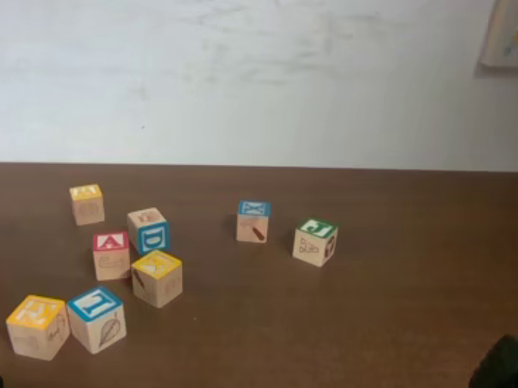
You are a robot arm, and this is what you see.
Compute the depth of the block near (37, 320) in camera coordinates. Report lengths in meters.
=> 0.314
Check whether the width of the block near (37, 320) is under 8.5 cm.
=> yes
